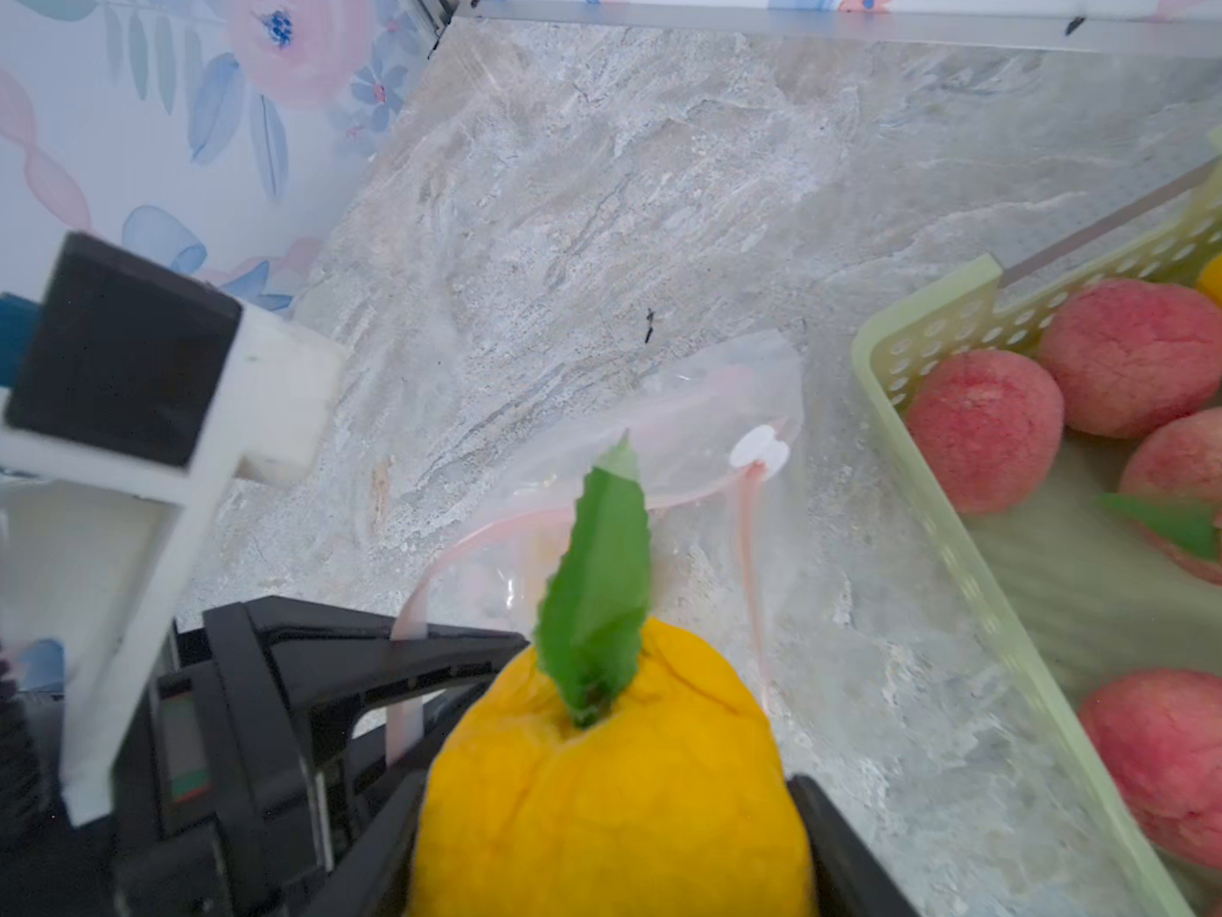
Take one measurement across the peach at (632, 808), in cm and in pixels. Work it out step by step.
True span ≈ 4.9 cm
Opposite edges: (423, 808), (797, 808)
Span in pixels = 797 - 423 = 374 px
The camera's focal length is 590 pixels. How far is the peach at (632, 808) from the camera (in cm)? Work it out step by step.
Distance from the camera = focal length × true span / span in pixels = 590 × 4.9 / 374 = 7.7 cm
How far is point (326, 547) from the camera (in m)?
0.426
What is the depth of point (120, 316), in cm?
9.4
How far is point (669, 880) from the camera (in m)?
0.068
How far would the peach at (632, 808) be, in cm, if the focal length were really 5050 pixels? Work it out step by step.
Distance from the camera = focal length × true span / span in pixels = 5050 × 4.9 / 374 = 66.2 cm
